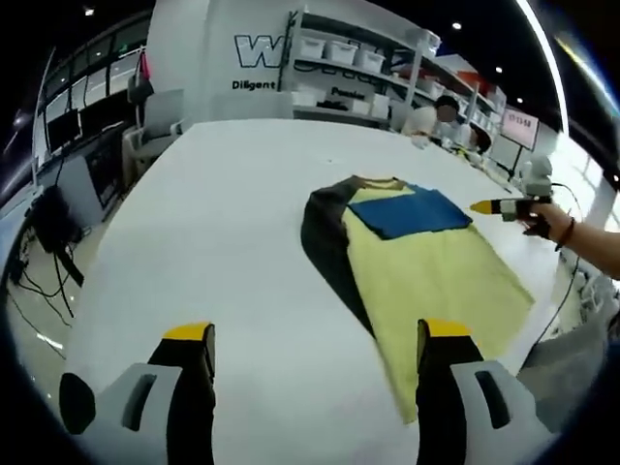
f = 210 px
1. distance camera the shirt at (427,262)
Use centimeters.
about 26.5cm
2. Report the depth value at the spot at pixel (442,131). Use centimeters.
about 229.2cm
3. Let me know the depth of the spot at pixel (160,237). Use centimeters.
about 23.3cm
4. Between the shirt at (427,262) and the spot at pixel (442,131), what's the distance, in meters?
about 3.034m
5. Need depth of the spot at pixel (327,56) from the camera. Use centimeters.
about 156.8cm
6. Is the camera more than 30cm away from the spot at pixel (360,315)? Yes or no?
no
